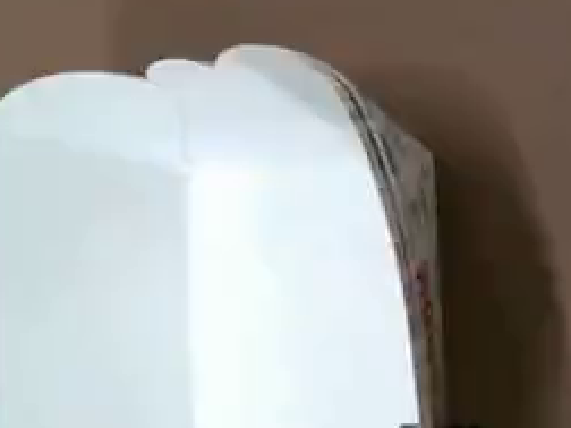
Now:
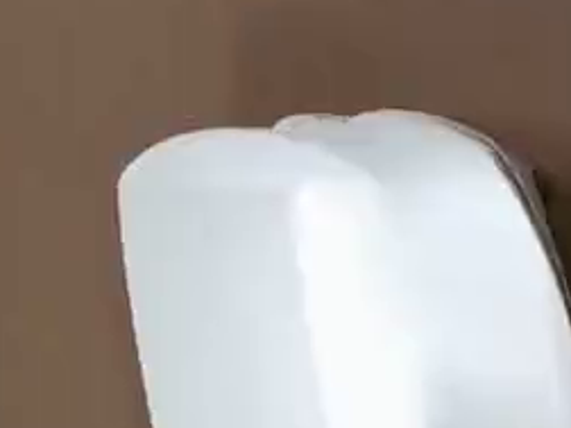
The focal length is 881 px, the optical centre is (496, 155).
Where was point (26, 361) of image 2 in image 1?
out of view
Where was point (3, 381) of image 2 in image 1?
out of view
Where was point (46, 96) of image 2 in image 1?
out of view
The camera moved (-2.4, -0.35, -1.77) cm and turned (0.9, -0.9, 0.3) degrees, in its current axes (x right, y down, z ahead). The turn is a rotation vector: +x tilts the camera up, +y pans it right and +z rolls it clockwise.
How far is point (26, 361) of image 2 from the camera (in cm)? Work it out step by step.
Same point in image 1: out of view, so can't triangulate
Depth by eye ~ 28.9 cm
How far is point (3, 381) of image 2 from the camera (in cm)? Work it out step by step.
Same point in image 1: out of view, so can't triangulate
Depth by eye ~ 29.6 cm
